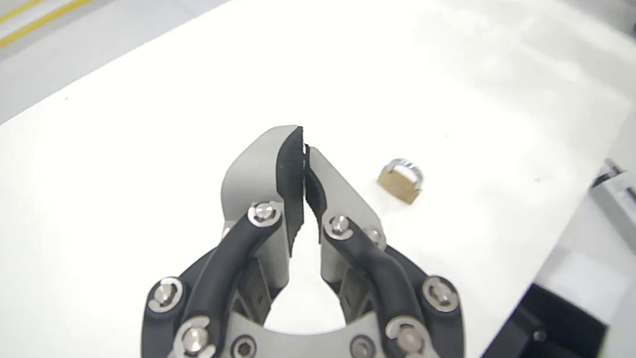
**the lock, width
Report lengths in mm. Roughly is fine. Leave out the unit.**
43

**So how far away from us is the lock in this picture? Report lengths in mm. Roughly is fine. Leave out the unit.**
286

